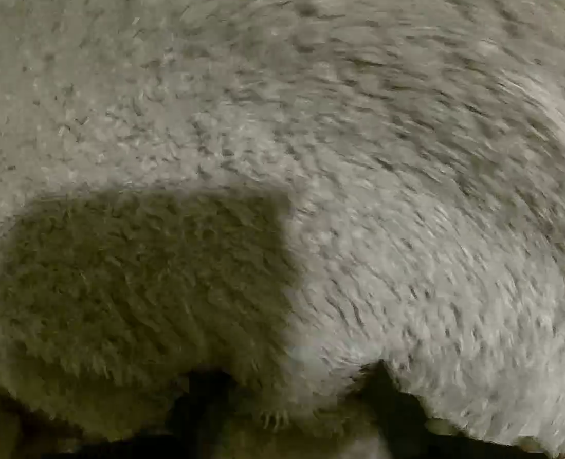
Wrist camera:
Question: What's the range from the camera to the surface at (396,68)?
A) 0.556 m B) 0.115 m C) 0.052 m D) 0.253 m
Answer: B

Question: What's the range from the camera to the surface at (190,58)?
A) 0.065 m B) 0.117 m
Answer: B

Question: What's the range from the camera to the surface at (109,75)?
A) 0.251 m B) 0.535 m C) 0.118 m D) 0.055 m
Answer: C

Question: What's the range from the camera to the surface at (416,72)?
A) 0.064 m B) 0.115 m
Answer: B

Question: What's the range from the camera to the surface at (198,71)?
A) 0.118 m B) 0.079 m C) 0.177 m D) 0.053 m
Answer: A

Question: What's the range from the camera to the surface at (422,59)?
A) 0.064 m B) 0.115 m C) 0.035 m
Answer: B

